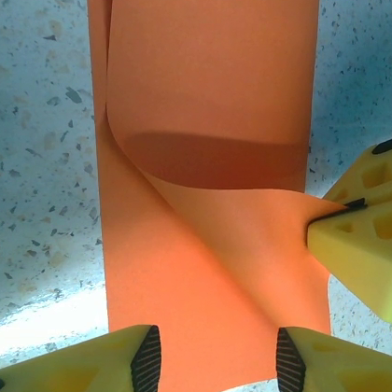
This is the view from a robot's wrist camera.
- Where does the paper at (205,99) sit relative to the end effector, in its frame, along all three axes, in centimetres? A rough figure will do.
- 1 centimetre to the left, 5 centimetres up and 7 centimetres forward
